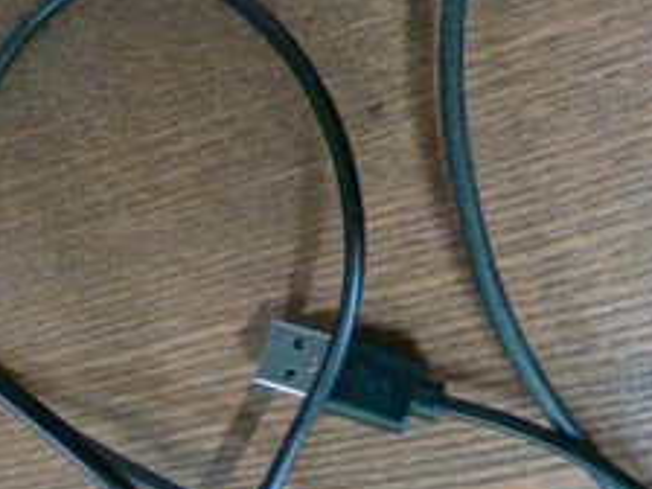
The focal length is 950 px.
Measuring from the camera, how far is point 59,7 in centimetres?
18.1

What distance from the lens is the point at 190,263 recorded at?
18.4cm

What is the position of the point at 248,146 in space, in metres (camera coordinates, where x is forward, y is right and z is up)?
(0.178, -0.015, 0.018)

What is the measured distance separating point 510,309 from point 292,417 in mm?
48

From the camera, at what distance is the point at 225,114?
178 millimetres

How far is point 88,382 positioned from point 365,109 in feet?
0.26

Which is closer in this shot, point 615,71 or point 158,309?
point 615,71

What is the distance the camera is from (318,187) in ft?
0.58

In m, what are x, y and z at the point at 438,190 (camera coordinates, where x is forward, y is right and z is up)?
(0.173, 0.020, 0.010)

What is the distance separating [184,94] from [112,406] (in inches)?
2.57

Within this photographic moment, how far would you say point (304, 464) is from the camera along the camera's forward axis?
0.19 meters

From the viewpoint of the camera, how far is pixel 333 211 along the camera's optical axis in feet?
0.58

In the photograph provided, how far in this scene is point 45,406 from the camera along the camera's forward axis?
0.642 ft

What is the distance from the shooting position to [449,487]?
181mm

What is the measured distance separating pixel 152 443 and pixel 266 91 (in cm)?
7.5

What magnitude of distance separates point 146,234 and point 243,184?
22 mm

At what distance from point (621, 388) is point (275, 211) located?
72mm

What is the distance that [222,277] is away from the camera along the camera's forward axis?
184mm

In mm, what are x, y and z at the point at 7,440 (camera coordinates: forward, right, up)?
(199, -69, -42)
